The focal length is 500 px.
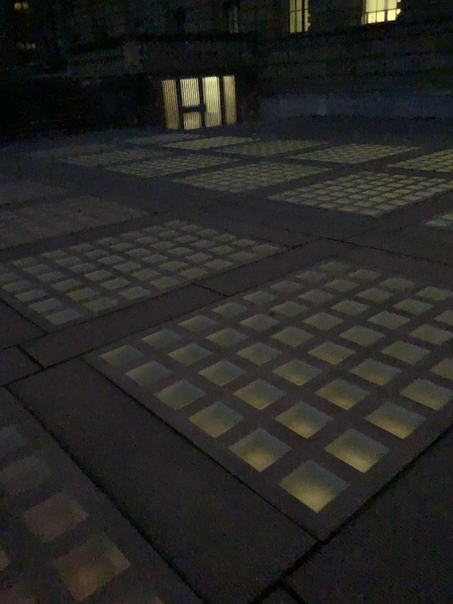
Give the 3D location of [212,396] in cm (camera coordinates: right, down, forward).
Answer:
(-6, 47, 233)

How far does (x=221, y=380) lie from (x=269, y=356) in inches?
12.7

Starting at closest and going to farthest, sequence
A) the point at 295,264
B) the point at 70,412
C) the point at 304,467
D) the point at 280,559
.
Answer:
1. the point at 280,559
2. the point at 304,467
3. the point at 70,412
4. the point at 295,264

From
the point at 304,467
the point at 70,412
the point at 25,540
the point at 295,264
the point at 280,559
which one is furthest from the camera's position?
the point at 295,264

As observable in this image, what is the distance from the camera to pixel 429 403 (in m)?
2.18

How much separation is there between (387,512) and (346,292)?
1872 millimetres

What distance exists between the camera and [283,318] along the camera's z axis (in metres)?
3.06

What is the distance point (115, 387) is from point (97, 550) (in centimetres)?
92

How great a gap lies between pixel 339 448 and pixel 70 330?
1802mm

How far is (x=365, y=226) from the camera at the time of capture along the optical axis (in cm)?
470

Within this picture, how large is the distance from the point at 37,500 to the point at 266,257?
2.73m

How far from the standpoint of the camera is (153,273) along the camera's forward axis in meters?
3.89

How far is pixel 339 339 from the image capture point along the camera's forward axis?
277 cm

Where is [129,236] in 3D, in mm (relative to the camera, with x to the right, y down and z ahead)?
(-917, -569, 4812)

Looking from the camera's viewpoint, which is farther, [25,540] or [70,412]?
[70,412]

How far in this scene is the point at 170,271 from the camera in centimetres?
392

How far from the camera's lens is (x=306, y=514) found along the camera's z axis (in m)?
1.66

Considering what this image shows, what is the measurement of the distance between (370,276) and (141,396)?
2000mm

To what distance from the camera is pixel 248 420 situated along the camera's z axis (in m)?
2.16

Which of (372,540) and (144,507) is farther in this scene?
(144,507)

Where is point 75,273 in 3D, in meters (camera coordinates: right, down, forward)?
(-1.18, -0.17, 3.97)

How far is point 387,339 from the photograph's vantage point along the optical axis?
272 cm

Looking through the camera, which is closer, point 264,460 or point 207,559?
point 207,559
